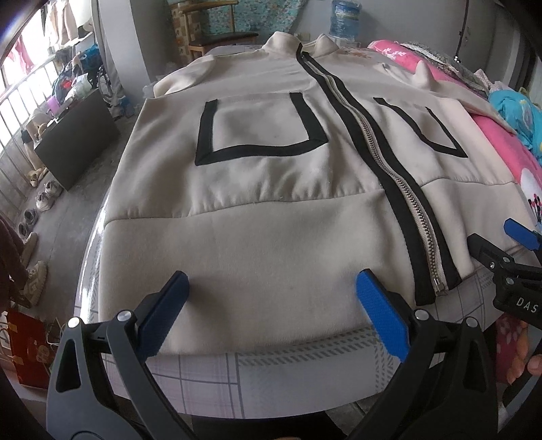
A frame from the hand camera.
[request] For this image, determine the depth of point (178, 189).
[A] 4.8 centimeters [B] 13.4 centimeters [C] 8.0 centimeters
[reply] B
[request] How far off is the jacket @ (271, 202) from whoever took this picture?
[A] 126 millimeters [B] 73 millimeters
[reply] A
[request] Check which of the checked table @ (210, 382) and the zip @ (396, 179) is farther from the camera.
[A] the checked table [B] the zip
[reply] B
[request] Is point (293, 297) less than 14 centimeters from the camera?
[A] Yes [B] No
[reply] A
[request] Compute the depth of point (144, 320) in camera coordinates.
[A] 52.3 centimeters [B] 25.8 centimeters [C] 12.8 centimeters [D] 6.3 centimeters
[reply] D
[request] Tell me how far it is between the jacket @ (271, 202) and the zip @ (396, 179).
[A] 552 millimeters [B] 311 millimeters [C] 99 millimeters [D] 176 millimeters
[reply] C
